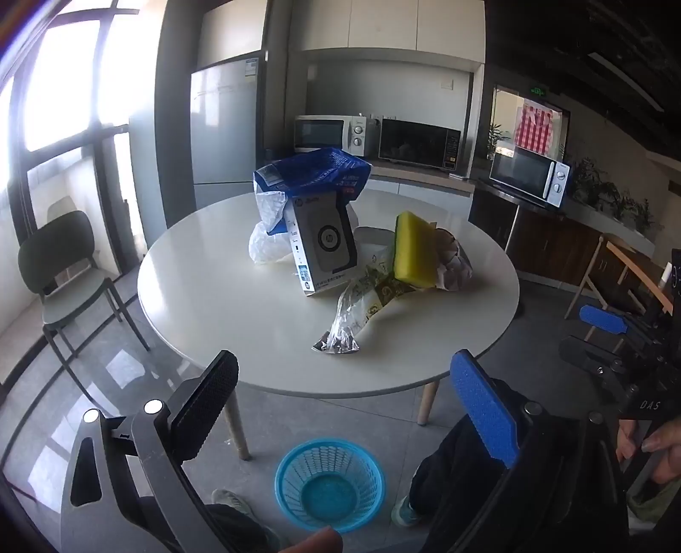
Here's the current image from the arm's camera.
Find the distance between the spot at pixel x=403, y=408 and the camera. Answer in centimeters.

93.3

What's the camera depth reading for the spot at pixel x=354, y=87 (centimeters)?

144.2

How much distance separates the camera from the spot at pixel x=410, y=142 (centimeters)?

123.6

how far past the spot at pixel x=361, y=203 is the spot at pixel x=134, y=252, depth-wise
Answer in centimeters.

91.1

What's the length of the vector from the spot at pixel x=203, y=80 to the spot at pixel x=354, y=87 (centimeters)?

100.3

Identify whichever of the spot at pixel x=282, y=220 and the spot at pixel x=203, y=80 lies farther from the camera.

spot at pixel x=203, y=80

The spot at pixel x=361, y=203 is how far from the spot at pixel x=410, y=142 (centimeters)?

82.1

